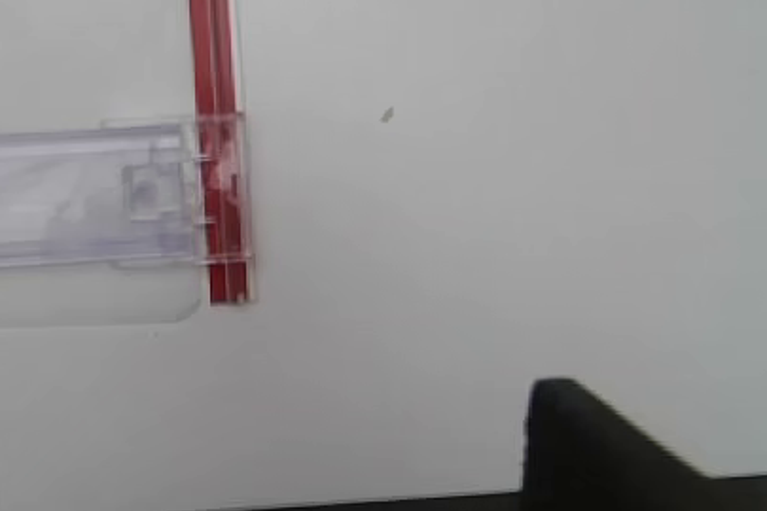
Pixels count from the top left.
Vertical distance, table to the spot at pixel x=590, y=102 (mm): 0
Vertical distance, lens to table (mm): 241
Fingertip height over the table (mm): 126
